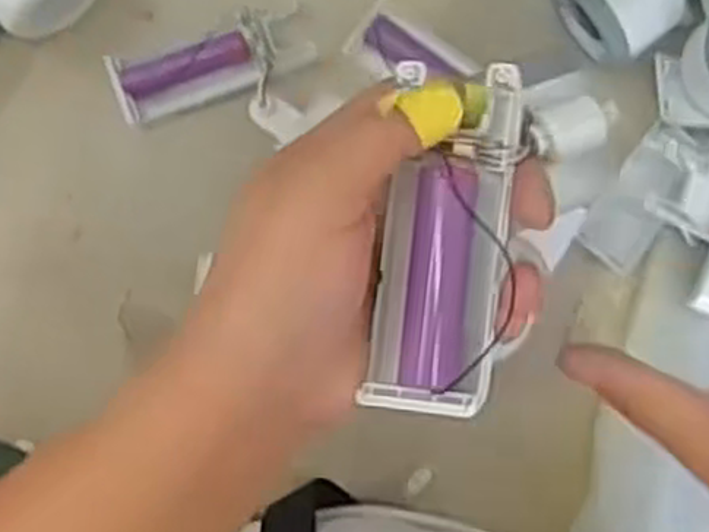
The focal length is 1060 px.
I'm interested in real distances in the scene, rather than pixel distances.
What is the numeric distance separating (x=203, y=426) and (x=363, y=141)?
0.09 meters

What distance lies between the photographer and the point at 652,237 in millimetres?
566

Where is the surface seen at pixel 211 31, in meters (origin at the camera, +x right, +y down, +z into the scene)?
(-0.073, -0.126, 0.597)

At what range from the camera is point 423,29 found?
1.935ft

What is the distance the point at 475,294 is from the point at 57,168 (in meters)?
0.35

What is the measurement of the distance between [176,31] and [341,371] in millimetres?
335

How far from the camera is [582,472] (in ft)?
1.87

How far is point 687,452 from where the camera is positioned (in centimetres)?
32.8

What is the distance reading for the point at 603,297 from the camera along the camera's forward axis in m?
0.58

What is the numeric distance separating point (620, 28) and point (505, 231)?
27.6 cm

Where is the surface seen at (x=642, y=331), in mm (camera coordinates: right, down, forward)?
(161, 36, 575)

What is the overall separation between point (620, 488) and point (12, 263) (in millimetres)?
347

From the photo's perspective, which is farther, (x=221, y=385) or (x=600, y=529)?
(x=600, y=529)

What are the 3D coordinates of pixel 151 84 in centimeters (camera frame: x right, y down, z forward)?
(-10.3, -9.6, 58.9)

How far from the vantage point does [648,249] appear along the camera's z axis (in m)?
0.57

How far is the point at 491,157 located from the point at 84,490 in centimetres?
14.9

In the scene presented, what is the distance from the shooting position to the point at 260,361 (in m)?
0.31

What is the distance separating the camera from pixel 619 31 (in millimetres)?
547

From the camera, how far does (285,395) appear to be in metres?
0.31

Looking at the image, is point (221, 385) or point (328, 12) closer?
point (221, 385)

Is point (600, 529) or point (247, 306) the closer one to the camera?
point (247, 306)
